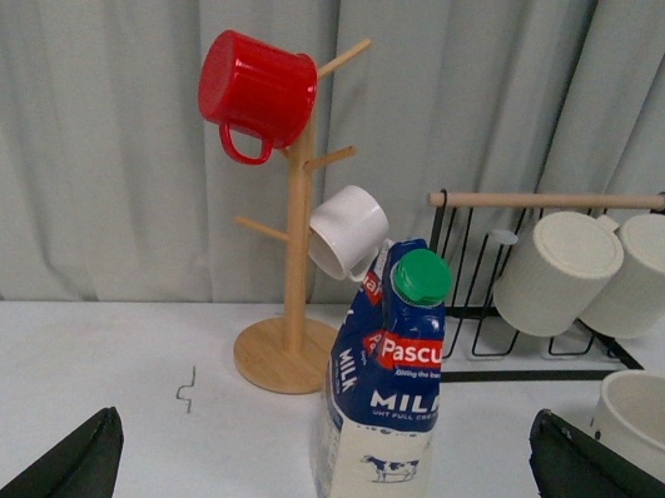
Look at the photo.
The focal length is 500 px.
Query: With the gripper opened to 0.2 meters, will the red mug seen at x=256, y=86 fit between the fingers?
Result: Yes.
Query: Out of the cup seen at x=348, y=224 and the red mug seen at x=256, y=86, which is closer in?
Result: The red mug.
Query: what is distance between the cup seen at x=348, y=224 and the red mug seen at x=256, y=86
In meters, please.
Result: 0.159 meters.
